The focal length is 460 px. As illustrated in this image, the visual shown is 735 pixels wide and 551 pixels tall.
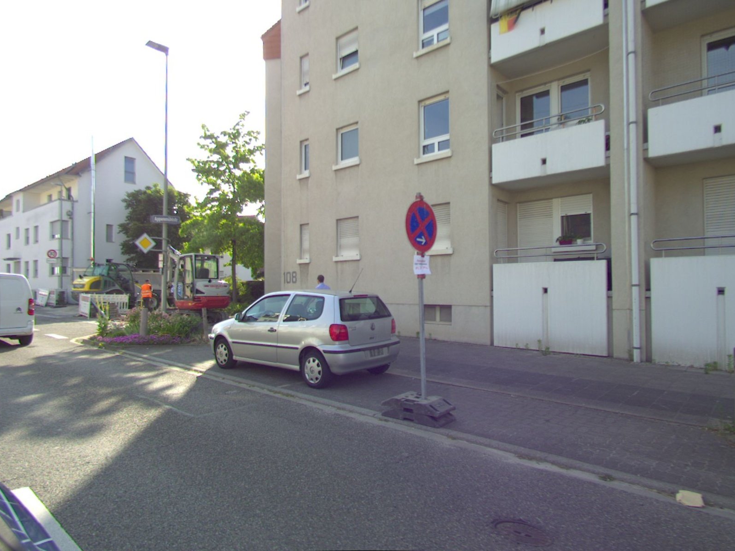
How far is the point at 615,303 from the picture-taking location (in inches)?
346

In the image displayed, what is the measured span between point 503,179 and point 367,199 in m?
4.14

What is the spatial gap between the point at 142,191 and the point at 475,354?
3745 centimetres

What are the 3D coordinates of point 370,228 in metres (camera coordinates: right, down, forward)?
(0.08, -1.30, 13.07)

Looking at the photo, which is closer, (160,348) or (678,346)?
(678,346)

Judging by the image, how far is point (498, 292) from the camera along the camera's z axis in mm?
10384

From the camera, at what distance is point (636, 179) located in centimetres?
850

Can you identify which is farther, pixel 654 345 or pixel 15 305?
pixel 15 305

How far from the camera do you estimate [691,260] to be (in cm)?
901

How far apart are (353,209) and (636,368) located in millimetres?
8257

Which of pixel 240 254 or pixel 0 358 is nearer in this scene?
pixel 0 358

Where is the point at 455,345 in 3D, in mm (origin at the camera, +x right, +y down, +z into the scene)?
(2134, 1642, 11144)

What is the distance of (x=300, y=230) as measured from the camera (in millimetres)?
15187

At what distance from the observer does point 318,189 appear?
14597 millimetres

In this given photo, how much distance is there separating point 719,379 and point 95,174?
4103cm

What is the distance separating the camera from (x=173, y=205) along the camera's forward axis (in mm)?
36427

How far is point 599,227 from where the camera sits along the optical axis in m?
10.1

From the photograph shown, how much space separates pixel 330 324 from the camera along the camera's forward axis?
649 cm

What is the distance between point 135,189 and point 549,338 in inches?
1516

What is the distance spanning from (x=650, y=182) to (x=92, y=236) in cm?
3779

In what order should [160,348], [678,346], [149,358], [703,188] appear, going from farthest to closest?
[160,348], [149,358], [703,188], [678,346]

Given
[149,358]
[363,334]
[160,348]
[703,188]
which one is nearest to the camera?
[363,334]

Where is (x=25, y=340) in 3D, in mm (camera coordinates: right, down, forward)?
(-7971, 1470, 10715)
